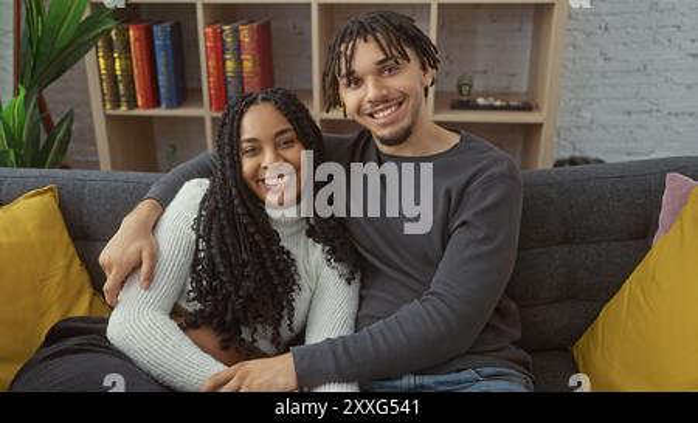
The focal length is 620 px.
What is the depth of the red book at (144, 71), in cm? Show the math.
Endpoints: (138, 23), (147, 109)
True span ≈ 30.4 cm
Span in the image = √((147 − 138)² + (109 − 23)²) = 86 px
Distance from the camera = focal length × true span ÷ span in the image = 620 × 30.4 ÷ 86 = 219.2 cm
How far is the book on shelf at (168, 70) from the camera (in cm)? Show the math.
Endpoints: (165, 22), (172, 108)
True span ≈ 30.7 cm
Span in the image = √((172 − 165)² + (108 − 22)²) = 86 px
Distance from the camera = focal length × true span ÷ span in the image = 620 × 30.7 ÷ 86 = 221.3 cm
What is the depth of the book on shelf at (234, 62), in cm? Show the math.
Endpoints: (232, 23), (232, 102)
True span ≈ 27.1 cm
Span in the image = 102 − 23 = 79 px
Distance from the camera = focal length × true span ÷ span in the image = 620 × 27.1 ÷ 79 = 212.7 cm
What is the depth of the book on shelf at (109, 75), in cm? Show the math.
Endpoints: (102, 35), (111, 109)
True span ≈ 26.2 cm
Span in the image = √((111 − 102)² + (109 − 35)²) = 75 px
Distance from the camera = focal length × true span ÷ span in the image = 620 × 26.2 ÷ 75 = 216.6 cm
